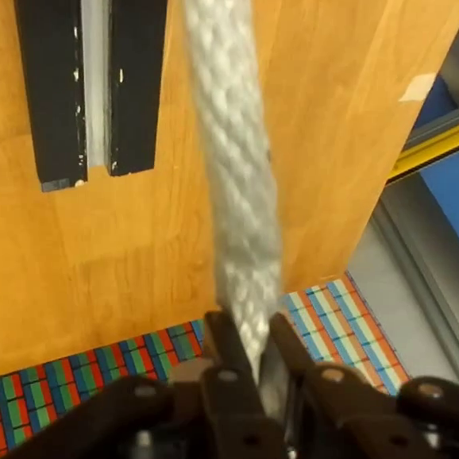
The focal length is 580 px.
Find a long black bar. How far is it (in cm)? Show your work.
Pixel: (62, 116)
Endpoints: (27, 96), (82, 89)
Apparent size = √((82 - 27)² + (96 - 89)²) = 55 px
True size ≈ 2.6 cm
Distance = focal length × true size / apparent size = 580 × 2.6 / 55 = 27.4 cm
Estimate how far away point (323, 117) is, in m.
0.44
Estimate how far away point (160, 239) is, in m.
0.50
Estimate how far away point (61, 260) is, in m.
0.48
